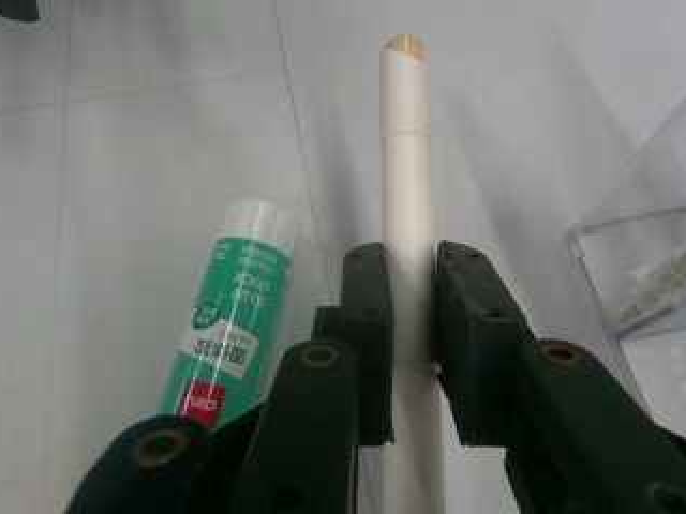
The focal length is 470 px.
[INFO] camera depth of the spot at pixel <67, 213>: 17.6 cm.
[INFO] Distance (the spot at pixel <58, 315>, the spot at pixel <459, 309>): 14.2 cm.
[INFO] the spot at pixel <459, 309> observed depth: 7.7 cm.
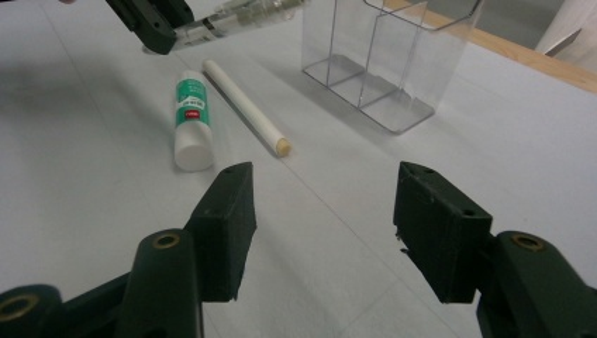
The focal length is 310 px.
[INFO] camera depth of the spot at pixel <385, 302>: 15.9 cm.
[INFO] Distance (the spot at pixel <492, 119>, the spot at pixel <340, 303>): 21.6 cm.
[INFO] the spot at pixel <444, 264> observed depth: 7.4 cm.
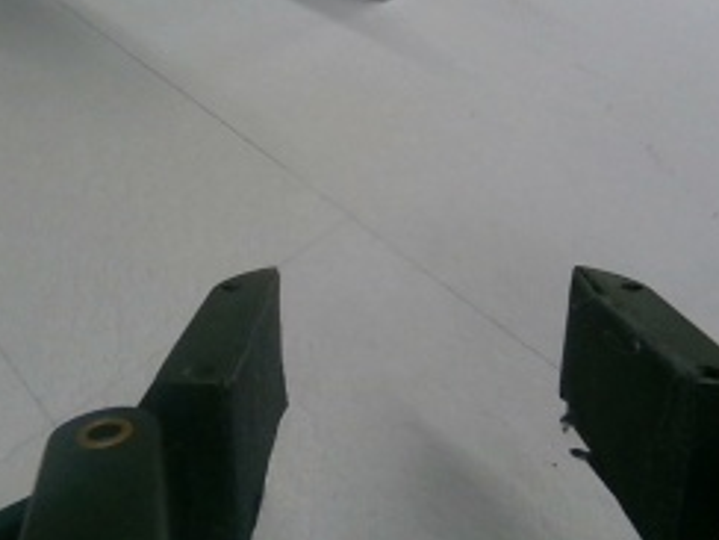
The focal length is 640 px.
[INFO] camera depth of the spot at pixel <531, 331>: 15.8 cm.
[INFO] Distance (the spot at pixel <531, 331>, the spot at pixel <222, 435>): 10.2 cm.
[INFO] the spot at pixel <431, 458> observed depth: 13.8 cm.
